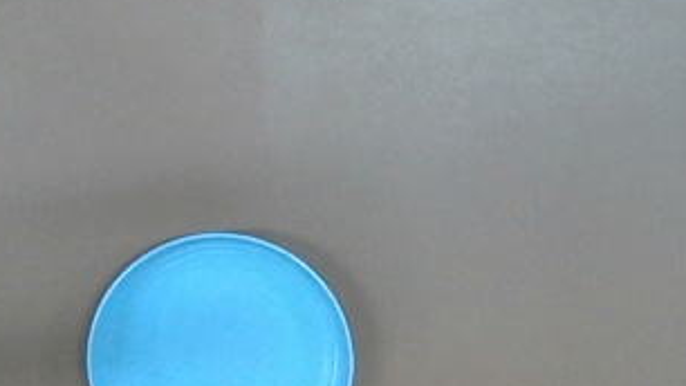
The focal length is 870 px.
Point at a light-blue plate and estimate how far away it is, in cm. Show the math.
Pixel: (220, 342)
Opposite edges: (88, 361), (353, 361)
Apparent size = 353 - 88 = 265 px
Real size ≈ 19.7 cm
Distance from the camera = focal length × real size / apparent size = 870 × 19.7 / 265 = 64.7 cm
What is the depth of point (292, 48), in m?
0.633
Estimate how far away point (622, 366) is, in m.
0.672
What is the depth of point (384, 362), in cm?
66.9
